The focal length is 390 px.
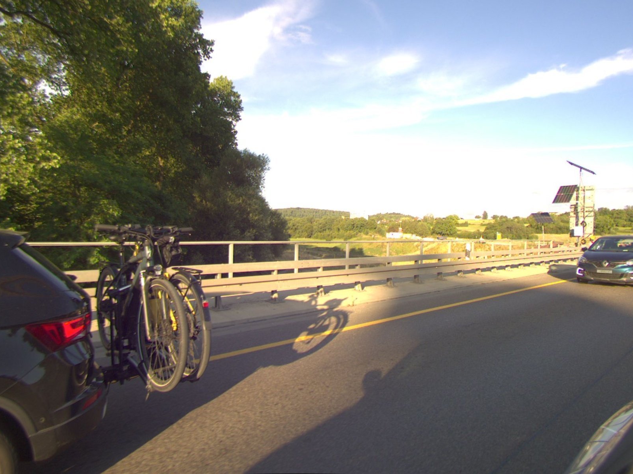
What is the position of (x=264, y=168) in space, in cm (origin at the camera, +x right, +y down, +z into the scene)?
(-589, -738, 4373)

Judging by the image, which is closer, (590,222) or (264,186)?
(590,222)

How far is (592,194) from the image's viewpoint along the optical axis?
27.2 meters

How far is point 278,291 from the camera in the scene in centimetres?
910

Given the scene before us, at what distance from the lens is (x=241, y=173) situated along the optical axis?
1549 inches

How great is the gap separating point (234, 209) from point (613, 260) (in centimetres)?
2943

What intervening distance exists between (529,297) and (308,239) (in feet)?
18.3

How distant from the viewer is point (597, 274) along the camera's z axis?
41.5ft

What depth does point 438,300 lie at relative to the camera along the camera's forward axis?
919 centimetres

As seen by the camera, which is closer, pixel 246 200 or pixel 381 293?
pixel 381 293

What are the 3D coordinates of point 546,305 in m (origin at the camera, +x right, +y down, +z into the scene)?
(4.96, 1.42, 8.79)

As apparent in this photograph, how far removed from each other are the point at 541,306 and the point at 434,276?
4.65 m

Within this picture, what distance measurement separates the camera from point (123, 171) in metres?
24.1

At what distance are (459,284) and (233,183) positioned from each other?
33.8 metres

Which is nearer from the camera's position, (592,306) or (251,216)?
(592,306)

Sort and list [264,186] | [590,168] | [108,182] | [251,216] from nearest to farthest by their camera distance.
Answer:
[108,182] → [590,168] → [251,216] → [264,186]

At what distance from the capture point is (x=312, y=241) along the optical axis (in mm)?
10717

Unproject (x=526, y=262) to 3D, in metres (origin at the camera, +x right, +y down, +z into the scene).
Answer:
(10.06, 1.19, 19.45)

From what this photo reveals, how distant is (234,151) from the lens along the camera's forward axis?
3994 centimetres

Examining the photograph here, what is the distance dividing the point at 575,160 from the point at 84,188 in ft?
101

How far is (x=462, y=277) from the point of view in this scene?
1330 centimetres

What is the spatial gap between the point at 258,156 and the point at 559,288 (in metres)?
35.2

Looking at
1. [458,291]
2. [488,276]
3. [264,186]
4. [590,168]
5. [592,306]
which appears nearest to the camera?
[592,306]
